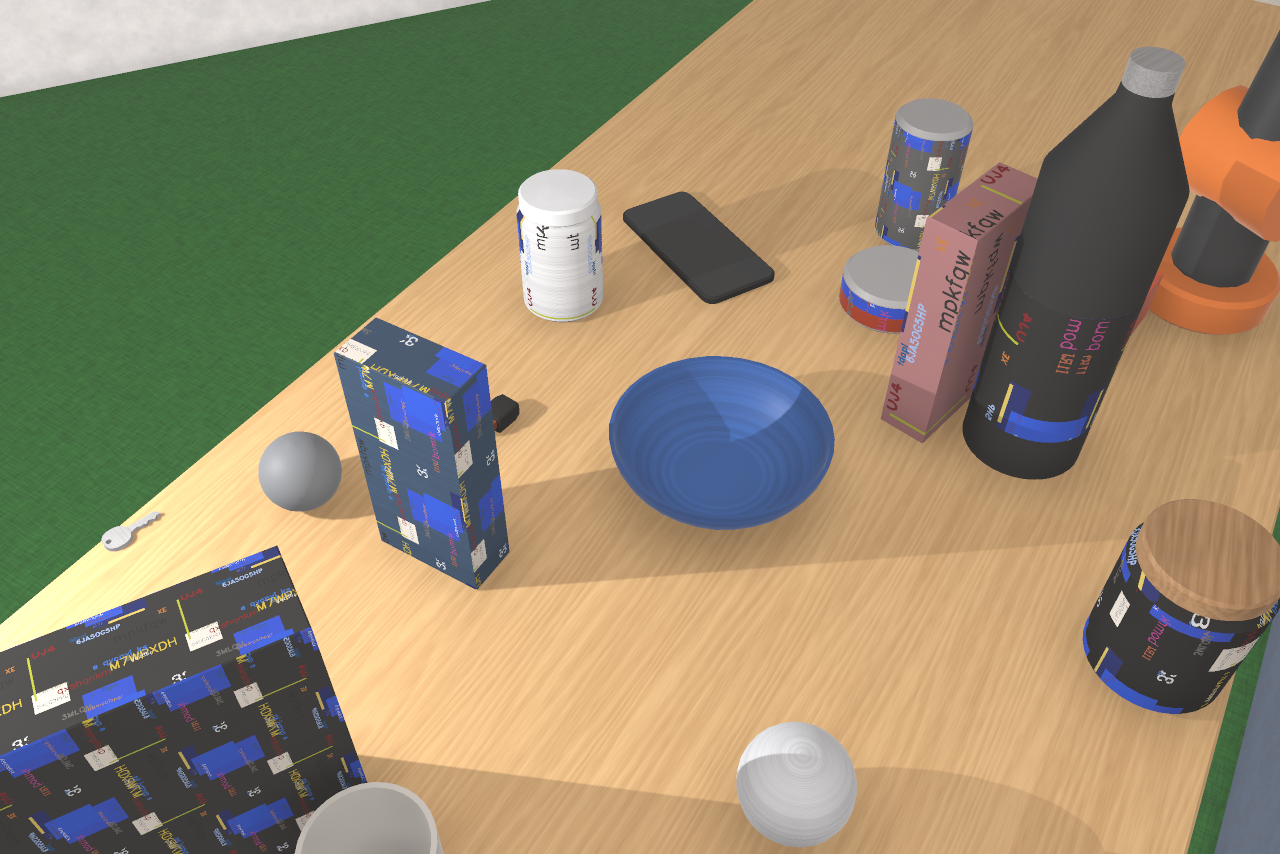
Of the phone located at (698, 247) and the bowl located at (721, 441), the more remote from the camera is the phone.
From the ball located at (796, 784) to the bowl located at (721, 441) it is 31.3 cm.
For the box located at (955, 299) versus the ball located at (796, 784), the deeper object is the box.
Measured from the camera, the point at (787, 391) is 83.6 cm away.
